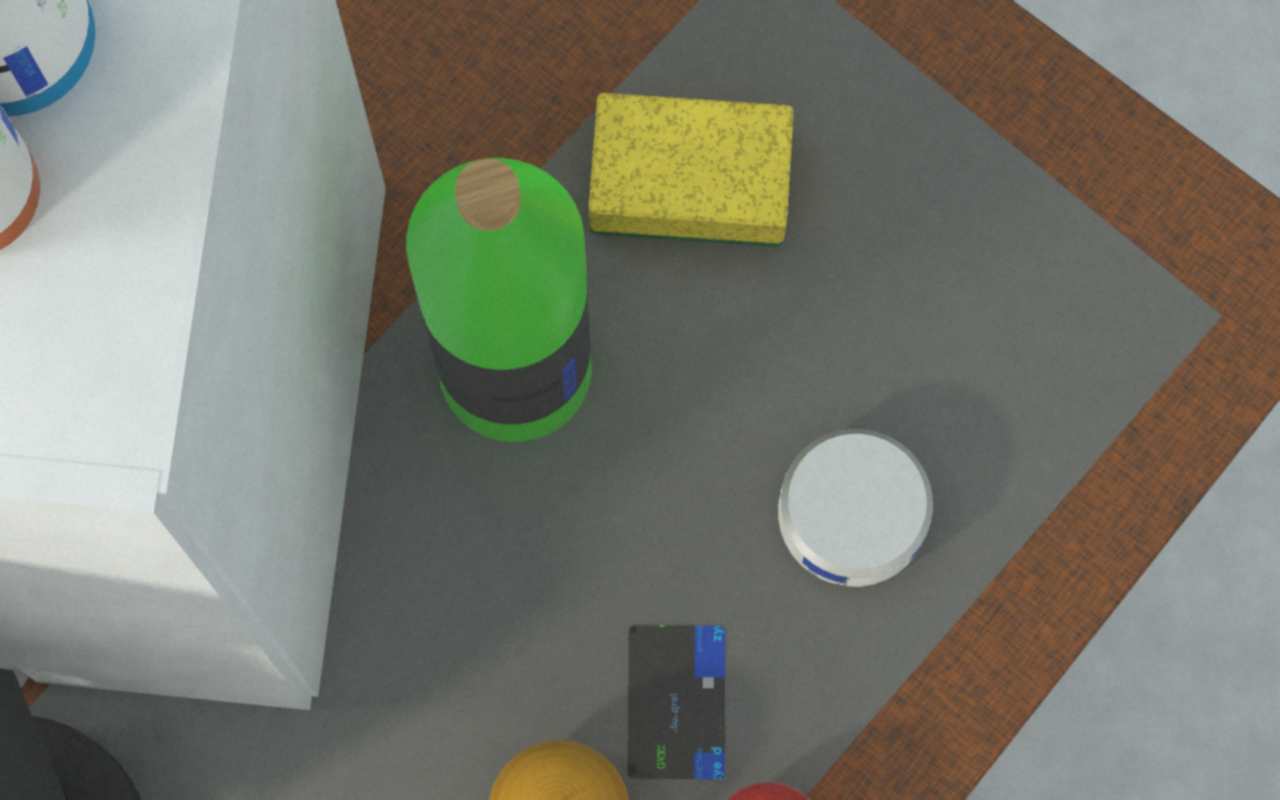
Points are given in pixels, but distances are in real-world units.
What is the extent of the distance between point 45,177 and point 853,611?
0.624 metres

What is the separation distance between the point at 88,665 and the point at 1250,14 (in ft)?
4.193

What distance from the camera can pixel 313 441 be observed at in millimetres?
1398

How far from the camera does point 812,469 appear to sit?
1.512 meters

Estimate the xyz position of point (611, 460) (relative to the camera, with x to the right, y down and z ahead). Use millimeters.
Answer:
(-16, 35, 1549)

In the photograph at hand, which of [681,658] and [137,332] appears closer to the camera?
[137,332]

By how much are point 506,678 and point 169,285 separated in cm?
52.5

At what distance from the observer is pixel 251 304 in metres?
1.170

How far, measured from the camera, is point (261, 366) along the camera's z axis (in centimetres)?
121.2

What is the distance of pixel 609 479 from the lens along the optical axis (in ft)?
5.074

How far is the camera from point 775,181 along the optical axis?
1550 millimetres

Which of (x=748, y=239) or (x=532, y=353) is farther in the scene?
(x=748, y=239)

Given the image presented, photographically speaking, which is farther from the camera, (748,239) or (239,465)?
(748,239)

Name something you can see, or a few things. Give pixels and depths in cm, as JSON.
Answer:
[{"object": "bottle", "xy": [503, 296], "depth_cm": 131.2}, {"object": "sponge", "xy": [690, 169], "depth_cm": 155.2}]

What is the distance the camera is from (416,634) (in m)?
1.523

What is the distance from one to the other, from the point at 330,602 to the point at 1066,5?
1.045 m

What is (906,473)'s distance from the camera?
1512 millimetres

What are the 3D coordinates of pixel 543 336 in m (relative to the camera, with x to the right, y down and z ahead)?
(-0.049, -0.032, 1.366)
